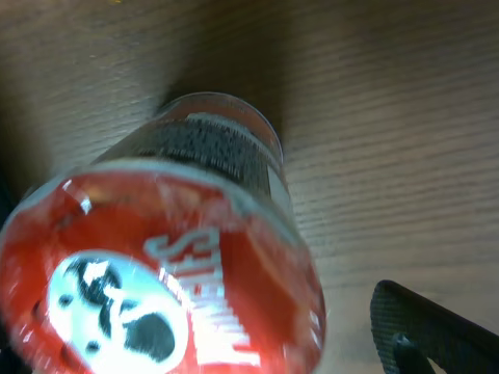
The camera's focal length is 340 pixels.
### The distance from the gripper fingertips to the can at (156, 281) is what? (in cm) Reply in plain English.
I'd put it at 3.9 centimeters.

